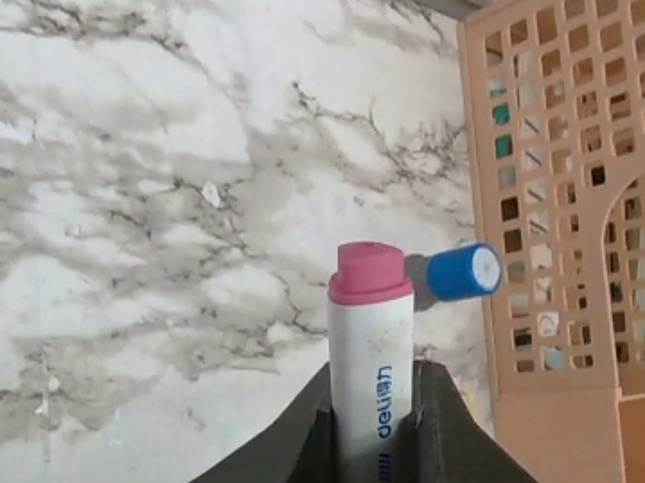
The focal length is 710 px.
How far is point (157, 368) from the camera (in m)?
0.30
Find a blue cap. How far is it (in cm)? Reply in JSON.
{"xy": [459, 273], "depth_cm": 36.0}
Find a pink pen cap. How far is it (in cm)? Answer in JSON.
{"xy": [371, 277], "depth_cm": 10.1}
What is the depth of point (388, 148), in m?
0.42
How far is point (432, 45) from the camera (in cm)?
45.6
